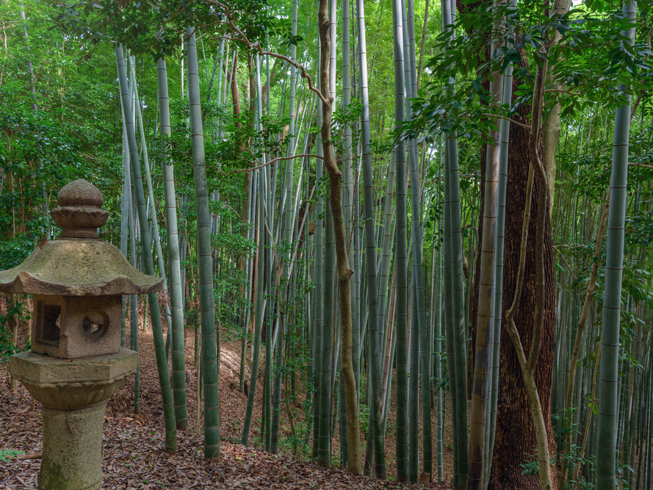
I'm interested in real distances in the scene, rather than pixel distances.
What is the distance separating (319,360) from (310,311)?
131 inches

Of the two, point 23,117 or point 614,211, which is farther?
point 23,117

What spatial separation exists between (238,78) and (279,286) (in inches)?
231

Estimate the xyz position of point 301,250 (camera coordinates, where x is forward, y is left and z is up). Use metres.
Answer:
(7.78, 0.48, -0.11)

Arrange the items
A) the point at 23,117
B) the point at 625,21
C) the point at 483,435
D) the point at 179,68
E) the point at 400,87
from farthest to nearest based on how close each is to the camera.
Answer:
the point at 179,68
the point at 23,117
the point at 400,87
the point at 483,435
the point at 625,21

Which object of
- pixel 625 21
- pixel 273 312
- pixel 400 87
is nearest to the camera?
pixel 625 21

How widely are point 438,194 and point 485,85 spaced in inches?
40.5

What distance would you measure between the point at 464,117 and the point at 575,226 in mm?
4249

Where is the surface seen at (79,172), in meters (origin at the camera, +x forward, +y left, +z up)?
(3.66, 2.21, 0.65)

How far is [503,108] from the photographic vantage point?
1.88 m

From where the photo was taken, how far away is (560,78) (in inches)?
64.1

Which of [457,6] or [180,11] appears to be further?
[457,6]

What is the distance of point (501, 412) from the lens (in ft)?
10.3

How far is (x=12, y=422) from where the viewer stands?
11.6ft

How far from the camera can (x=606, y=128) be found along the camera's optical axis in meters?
4.84

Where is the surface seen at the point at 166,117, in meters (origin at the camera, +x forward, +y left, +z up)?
(3.21, 1.26, 1.01)

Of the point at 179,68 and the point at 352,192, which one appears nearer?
the point at 352,192

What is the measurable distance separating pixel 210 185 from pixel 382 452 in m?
3.49

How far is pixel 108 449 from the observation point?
331 centimetres

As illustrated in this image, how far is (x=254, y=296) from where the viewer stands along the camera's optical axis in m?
7.95

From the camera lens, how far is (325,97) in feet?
8.78

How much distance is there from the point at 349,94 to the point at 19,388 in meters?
4.52

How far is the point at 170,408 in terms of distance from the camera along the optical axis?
3.14 metres
